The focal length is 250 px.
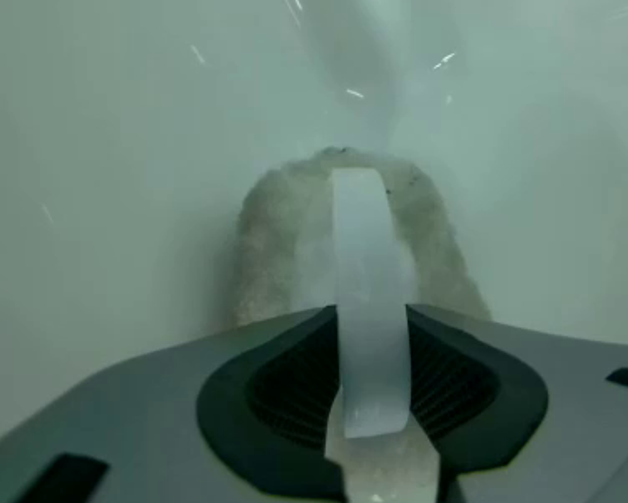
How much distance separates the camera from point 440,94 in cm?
29.7

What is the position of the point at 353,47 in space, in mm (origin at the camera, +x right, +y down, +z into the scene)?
(45, -280, 273)

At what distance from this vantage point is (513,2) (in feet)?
0.662

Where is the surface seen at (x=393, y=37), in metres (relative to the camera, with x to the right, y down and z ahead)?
(0.106, -0.309, 0.269)

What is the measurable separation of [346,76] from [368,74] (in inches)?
1.40

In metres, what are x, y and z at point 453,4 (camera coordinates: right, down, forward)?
(0.203, -0.374, 0.227)

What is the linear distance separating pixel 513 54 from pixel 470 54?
0.284 feet

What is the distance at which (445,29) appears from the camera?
0.252 meters

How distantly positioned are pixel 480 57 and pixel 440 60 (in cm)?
7.4

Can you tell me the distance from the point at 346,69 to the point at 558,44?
1.333ft

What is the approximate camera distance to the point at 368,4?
9.53 inches

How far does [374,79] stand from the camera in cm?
29.5

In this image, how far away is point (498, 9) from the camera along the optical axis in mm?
215

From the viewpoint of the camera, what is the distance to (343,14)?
0.249 m

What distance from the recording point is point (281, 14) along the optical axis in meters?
0.225

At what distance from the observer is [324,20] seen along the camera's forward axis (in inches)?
9.84
